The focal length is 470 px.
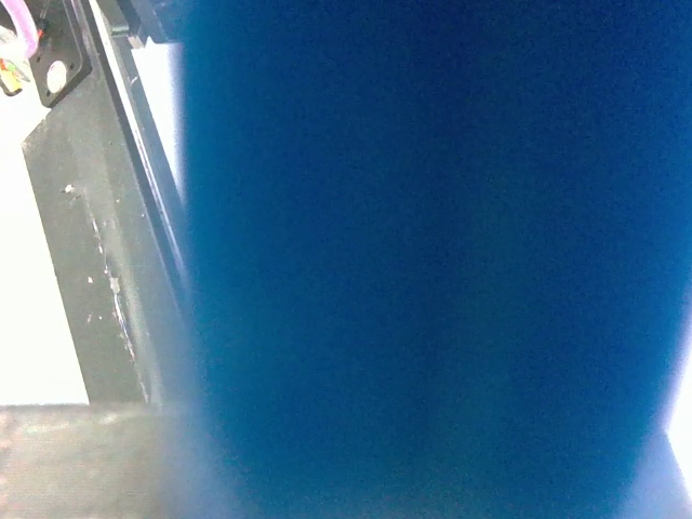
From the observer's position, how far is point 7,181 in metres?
0.465

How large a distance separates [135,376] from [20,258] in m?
0.199

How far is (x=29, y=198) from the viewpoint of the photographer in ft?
1.461

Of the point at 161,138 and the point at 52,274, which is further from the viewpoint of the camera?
the point at 52,274

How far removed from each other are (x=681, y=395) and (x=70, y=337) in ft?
1.465

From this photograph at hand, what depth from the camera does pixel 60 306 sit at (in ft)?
1.381

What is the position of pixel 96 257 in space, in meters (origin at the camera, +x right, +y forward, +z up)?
(-0.218, 0.398, 0.002)

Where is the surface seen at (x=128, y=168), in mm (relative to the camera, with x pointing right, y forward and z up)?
(-182, 382, 76)

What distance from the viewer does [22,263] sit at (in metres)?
0.450

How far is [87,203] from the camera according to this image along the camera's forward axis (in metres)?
0.405

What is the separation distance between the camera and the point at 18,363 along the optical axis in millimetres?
450

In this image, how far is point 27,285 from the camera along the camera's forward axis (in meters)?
0.444

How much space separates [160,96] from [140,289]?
0.156m

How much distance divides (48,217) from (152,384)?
0.203 m

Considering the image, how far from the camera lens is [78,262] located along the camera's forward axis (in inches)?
16.09

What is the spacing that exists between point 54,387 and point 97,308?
10.0 centimetres

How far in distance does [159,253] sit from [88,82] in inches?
7.14

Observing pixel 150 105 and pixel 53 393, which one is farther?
pixel 53 393

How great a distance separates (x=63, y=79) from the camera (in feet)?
1.370

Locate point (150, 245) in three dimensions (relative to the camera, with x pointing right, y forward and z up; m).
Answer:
(-0.157, 0.368, 0.011)
